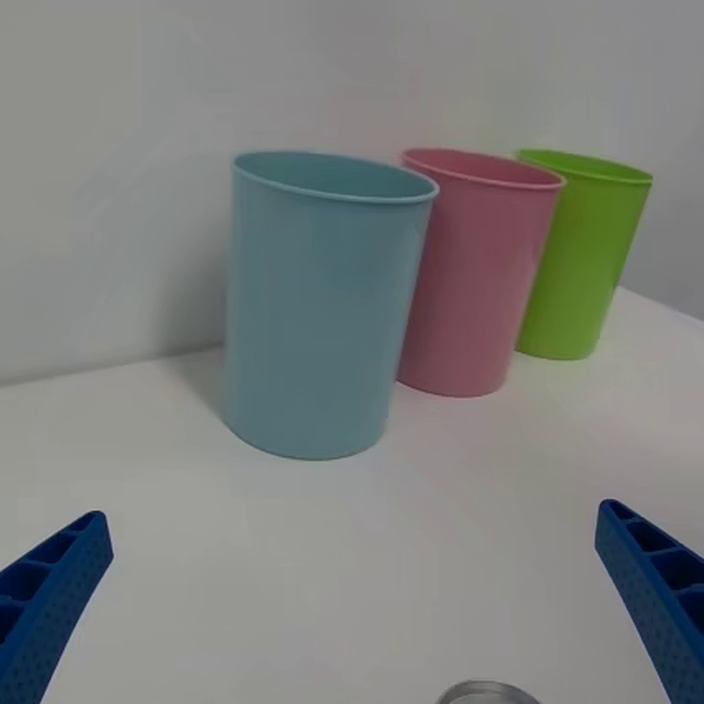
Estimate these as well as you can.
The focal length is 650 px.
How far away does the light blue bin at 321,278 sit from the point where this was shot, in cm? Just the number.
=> 46.9
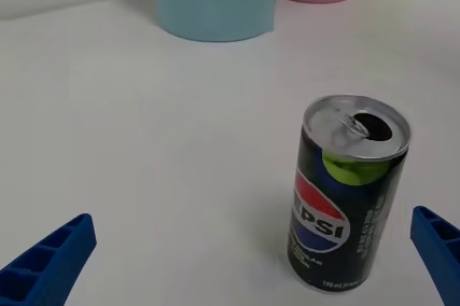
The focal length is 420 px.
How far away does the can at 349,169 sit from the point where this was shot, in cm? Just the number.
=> 19.0
